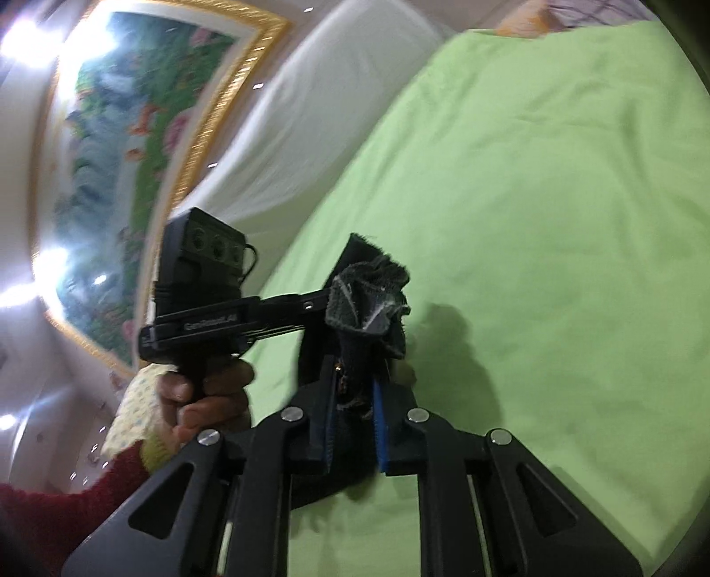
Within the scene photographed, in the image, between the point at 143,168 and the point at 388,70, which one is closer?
the point at 388,70

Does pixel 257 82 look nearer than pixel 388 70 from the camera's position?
No

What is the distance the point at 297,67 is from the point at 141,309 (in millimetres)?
1163

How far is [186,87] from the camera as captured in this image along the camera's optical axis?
1.857ft

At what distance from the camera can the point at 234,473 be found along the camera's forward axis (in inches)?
2.58

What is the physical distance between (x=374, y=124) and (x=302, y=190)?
0.751 feet

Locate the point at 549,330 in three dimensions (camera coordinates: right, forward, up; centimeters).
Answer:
(13.2, 14.7, -2.6)

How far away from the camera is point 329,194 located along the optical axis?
60.8 centimetres

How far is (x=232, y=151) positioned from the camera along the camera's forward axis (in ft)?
1.865

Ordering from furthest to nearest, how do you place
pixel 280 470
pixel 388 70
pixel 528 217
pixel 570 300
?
1. pixel 388 70
2. pixel 528 217
3. pixel 570 300
4. pixel 280 470

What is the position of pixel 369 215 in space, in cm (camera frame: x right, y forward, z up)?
(2.5, 43.1, 12.4)

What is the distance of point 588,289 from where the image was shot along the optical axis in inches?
5.16

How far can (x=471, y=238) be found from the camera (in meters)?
0.245

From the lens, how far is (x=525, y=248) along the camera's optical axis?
0.621ft

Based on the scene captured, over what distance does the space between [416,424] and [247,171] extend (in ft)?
2.168

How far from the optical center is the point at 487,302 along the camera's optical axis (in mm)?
202

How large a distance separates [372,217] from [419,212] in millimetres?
107

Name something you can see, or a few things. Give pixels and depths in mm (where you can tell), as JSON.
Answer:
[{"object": "white headboard", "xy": [320, 116], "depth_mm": 520}, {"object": "black pants", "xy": [368, 292]}, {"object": "green sheet", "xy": [554, 199]}, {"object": "gold-framed painting", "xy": [132, 155]}]
